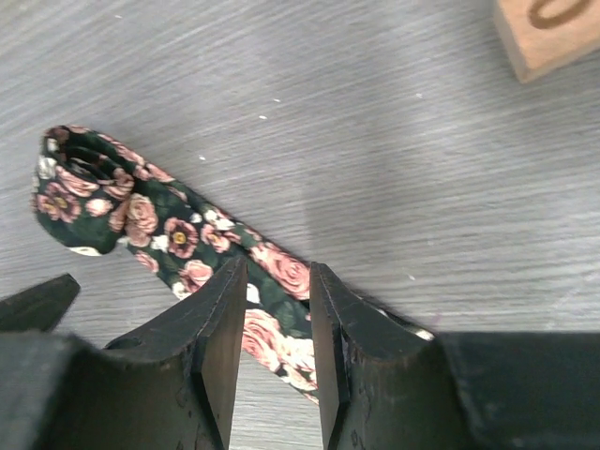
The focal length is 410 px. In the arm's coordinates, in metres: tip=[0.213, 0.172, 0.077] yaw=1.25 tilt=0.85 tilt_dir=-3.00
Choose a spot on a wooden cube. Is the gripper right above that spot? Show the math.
Wooden cube: pixel (553, 30)
Where the gripper would land: (335, 242)
Gap right in the image: about 0.085 m
Gap up in the image: about 0.083 m
Image right, in the arm's axes = (cos(yaw), sin(yaw)) = (cos(1.25), sin(1.25)) = (0.315, 0.949)
Image up, in the arm's axes = (-sin(yaw), cos(yaw)) = (-0.949, 0.315)
Move = gap right * image right + gap up * image up = 0.085 * (0.315, 0.949) + 0.083 * (-0.949, 0.315) = (-0.052, 0.107) m
Target = tip + move = (0.213, 0.172) + (-0.052, 0.107) = (0.161, 0.279) m
Distance to move = sqrt((-0.052)^2 + 0.107^2) = 0.119 m
Lined up (within 0.02 m)? 0.119 >= 0.02, so no
